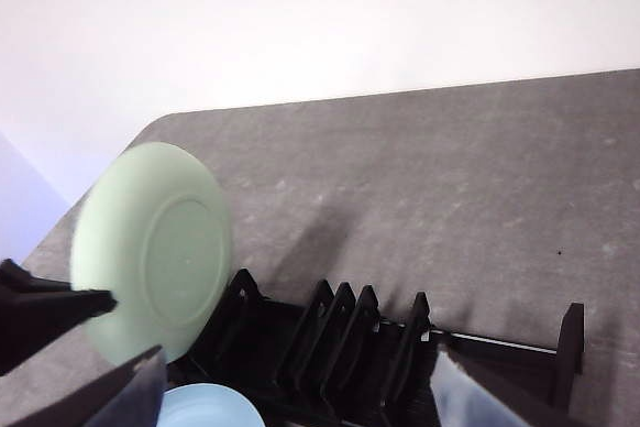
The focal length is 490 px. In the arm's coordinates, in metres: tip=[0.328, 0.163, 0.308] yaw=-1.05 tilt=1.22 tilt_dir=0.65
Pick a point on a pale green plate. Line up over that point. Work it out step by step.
Pale green plate: at (152, 241)
Going straight down, the gripper lands: below the image
Offset right in the image ≈ -0.157 m
Offset up in the image ≈ 0.218 m
Image right, in the arm's axes = (cos(yaw), sin(yaw)) = (cos(-1.05), sin(-1.05)) = (0.498, -0.867)
Image up, in the arm's axes = (-sin(yaw), cos(yaw)) = (0.867, 0.498)
Move = offset right × image right + offset up × image up = -0.157 × (0.498, -0.867) + 0.218 × (0.867, 0.498) = (0.111, 0.245) m
Target = tip + move = (0.328, 0.163) + (0.111, 0.245) = (0.439, 0.408) m
Distance to move = √(0.111² + 0.245²) = 0.269 m
Already lined up (within 0.02 m)? 0.269 ≥ 0.02, so no
